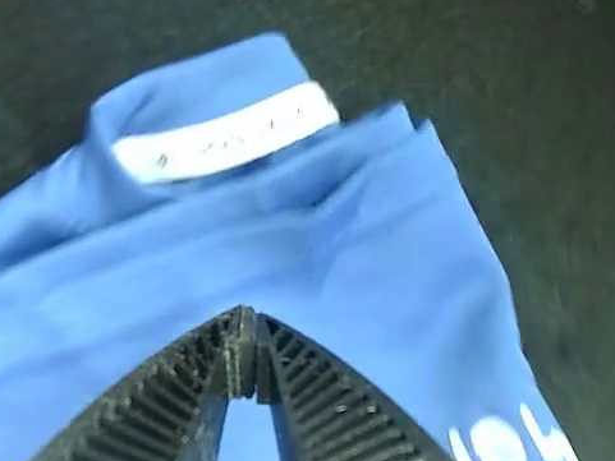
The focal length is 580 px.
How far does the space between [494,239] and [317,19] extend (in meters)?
0.088

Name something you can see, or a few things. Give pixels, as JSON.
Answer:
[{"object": "blue shirt", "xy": [377, 254]}]

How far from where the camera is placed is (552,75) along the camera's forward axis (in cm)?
19.3

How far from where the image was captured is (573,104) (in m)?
0.194

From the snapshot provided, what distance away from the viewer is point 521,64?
192 mm

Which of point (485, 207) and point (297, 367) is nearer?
point (297, 367)

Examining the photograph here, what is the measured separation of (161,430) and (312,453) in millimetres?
24

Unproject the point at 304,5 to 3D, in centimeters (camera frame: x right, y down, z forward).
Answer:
(-0.1, -6.9, 18.0)

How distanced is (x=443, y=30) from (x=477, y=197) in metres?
0.054

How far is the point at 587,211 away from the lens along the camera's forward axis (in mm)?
193

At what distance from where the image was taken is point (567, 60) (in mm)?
194

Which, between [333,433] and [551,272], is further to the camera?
[551,272]

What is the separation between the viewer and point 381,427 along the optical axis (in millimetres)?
94

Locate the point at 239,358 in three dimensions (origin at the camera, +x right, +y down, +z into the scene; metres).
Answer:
(-0.014, 0.027, 0.120)

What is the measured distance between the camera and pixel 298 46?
180 millimetres

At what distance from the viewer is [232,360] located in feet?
0.387

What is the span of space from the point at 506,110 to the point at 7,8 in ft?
0.509

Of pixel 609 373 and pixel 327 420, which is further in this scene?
pixel 609 373
